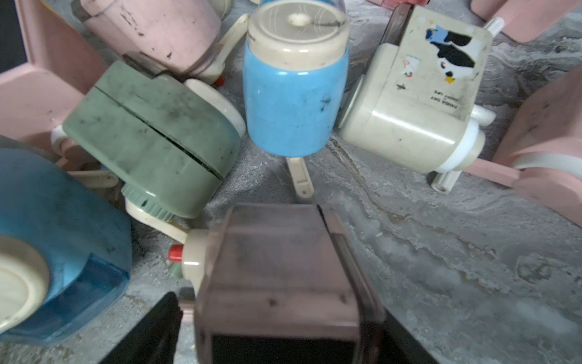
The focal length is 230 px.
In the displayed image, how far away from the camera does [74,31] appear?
13.3cm

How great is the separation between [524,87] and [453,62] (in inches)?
3.87

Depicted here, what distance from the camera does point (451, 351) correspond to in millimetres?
152

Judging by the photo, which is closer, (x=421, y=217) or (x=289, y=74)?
(x=289, y=74)

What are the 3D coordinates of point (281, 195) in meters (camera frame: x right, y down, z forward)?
(-0.008, 0.009, 0.168)

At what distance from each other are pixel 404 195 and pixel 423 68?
7.8 centimetres

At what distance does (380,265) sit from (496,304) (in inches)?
2.85

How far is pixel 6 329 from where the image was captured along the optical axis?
0.292 ft

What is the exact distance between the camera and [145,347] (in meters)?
0.066

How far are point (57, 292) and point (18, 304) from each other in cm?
1.3

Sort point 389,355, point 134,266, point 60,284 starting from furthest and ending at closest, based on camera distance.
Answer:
point 134,266 > point 60,284 > point 389,355

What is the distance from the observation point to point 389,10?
207mm

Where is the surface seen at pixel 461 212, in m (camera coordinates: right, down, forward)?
(0.117, 0.019, 0.171)

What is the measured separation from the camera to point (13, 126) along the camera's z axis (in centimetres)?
11.9

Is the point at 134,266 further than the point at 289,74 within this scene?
Yes

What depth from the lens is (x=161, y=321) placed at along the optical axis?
7.5 centimetres

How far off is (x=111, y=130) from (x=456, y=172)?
0.213 m

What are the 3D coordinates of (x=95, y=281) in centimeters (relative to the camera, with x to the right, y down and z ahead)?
(-10.1, 4.8, 11.2)

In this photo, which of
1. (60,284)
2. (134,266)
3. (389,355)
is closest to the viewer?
(389,355)

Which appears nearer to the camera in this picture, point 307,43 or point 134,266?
point 307,43

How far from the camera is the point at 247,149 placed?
0.175 meters

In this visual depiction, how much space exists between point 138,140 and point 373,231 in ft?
0.505

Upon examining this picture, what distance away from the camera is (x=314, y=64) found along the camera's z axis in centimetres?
10.6
